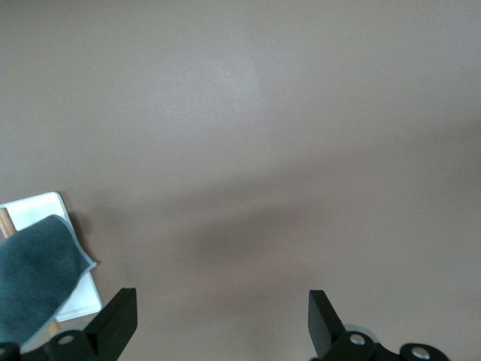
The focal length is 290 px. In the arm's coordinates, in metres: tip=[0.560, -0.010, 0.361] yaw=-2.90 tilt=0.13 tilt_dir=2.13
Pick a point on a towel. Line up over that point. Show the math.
Towel: pixel (43, 261)
Spot straight below the gripper: (228, 175)
Offset right in the picture ~ -0.284 m
Offset up in the picture ~ -0.108 m
Picture right, in the arm's axes = (cos(yaw), sin(yaw)) = (cos(-2.90), sin(-2.90)) = (-0.971, -0.239)
Picture up, in the arm's axes = (-sin(yaw), cos(yaw)) = (0.239, -0.971)
Move = offset right * picture right + offset up * picture up = -0.284 * (-0.971, -0.239) + (-0.108) * (0.239, -0.971) = (0.250, 0.173) m
Target = tip + move = (0.560, -0.010) + (0.250, 0.173) = (0.810, 0.163) m
Distance to move = sqrt(0.250**2 + 0.173**2) = 0.304 m
Lined up before the move (within 0.02 m)? 0.304 >= 0.02, so no
